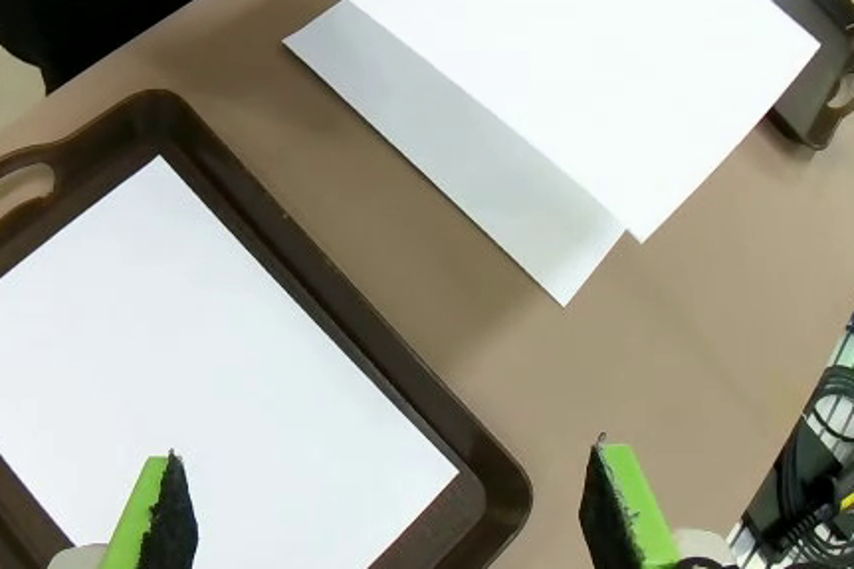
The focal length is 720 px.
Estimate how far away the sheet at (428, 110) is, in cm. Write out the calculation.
Actual size ≈ 29.4 cm
Edge pixels: (326, 13), (594, 268)
Apparent size = √((594 − 326)² + (268 − 13)²) = 370 px
Depth = focal length × actual size / apparent size = 720 × 29.4 / 370 = 57.2 cm
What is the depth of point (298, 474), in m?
0.43
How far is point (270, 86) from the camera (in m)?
0.53
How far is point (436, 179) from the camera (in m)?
0.53
